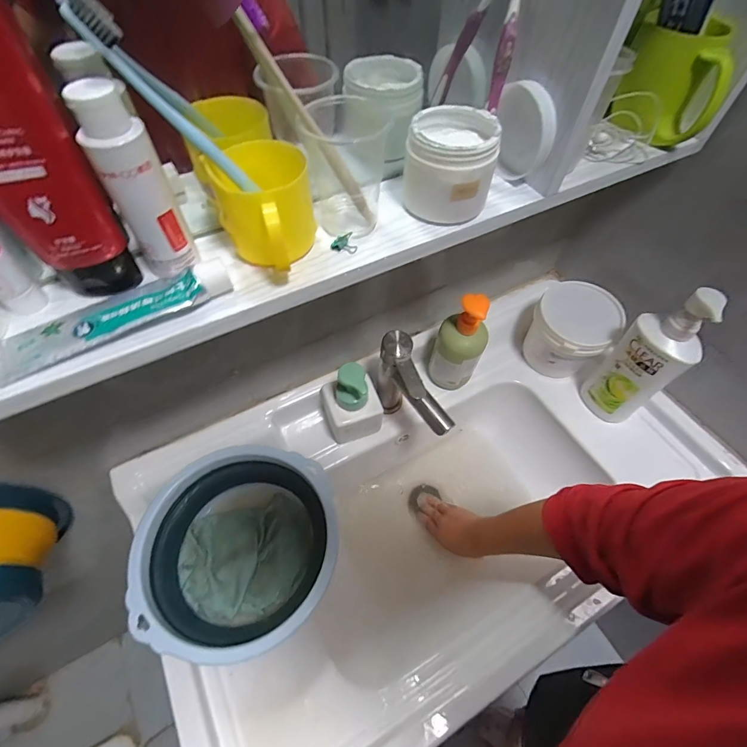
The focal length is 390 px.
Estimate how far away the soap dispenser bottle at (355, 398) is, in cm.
57.7
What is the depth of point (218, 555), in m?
0.445
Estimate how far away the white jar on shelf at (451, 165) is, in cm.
34.9
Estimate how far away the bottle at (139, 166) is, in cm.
26.7
